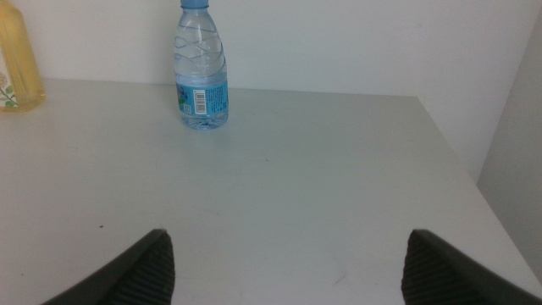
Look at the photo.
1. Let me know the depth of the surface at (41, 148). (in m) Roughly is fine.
0.47 meters.
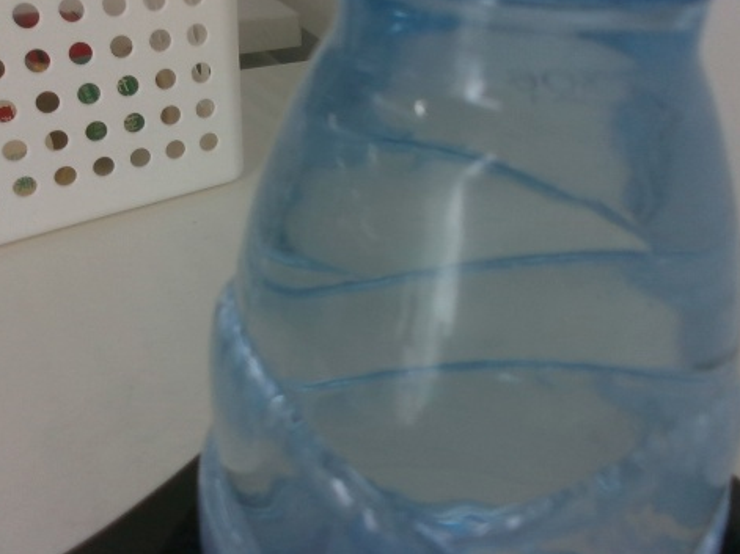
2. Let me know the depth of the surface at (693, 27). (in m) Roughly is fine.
0.32 meters.
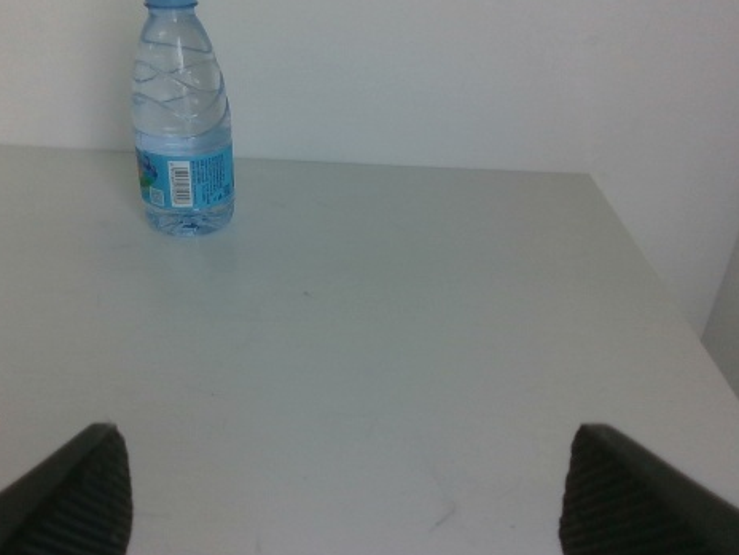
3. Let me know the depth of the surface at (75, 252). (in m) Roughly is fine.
0.48 meters.
